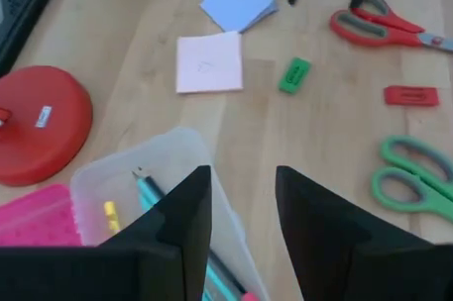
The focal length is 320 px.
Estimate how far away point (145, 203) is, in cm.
31.7
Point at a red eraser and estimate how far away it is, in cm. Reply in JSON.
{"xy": [411, 96], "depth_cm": 32.9}
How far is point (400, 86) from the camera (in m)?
0.336
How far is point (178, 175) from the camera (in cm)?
32.9
